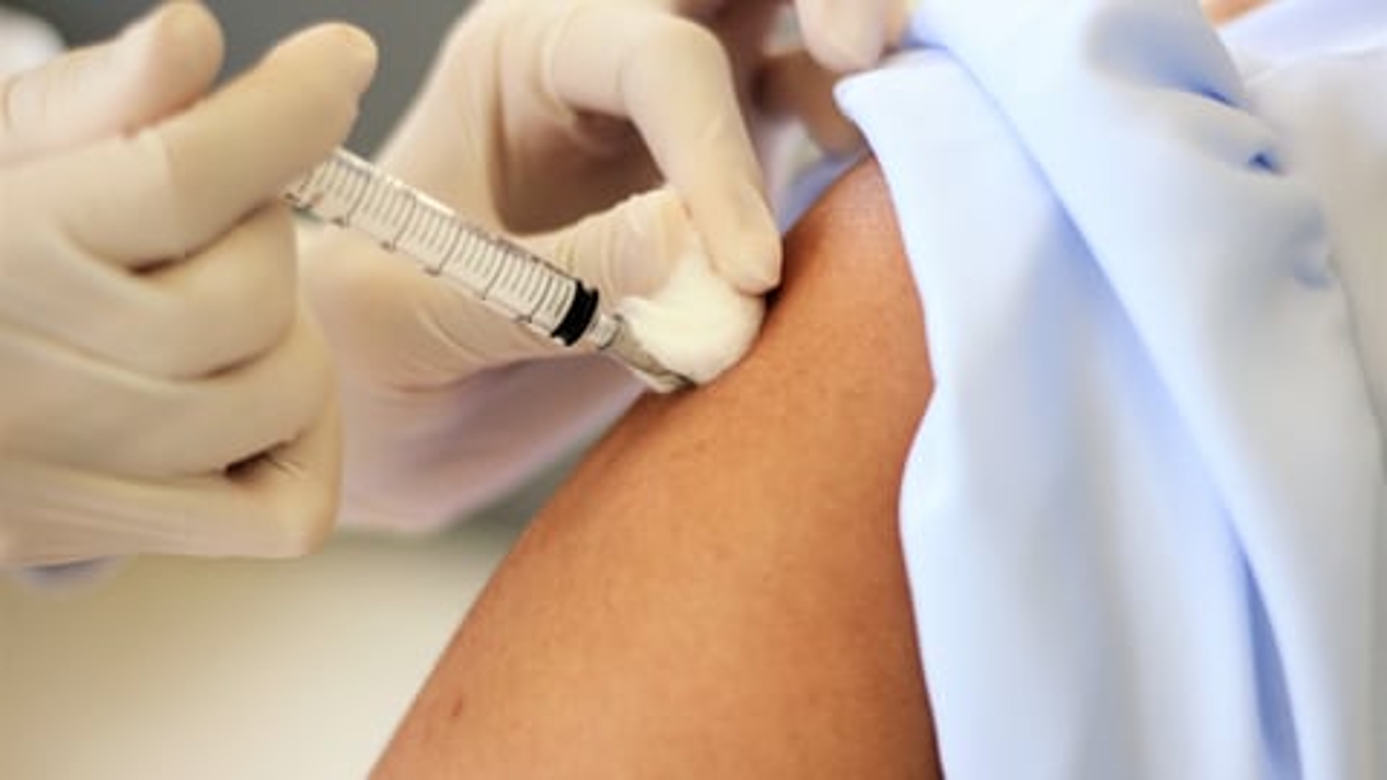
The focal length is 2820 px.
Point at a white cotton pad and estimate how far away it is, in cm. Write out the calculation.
Position in the image: (694, 319)
Edges: (616, 307), (758, 330)
Size in pixels = sqrt((758 - 616)**2 + (330 - 307)**2) = 144 px
Real size ~ 2.4 cm
Distance = focal length * real size / size in pixels = 2820 * 2.4 / 144 = 47.0 cm
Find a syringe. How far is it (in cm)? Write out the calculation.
Position in the image: (472, 261)
Edges: (310, 171), (689, 379)
Size in pixels = sqrt((689 - 310)**2 + (379 - 171)**2) = 432 px
Real size ~ 7.1 cm
Distance = focal length * real size / size in pixels = 2820 * 7.1 / 432 = 46.3 cm
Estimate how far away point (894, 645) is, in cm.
44.1
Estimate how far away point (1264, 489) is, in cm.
41.8
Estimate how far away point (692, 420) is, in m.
0.47
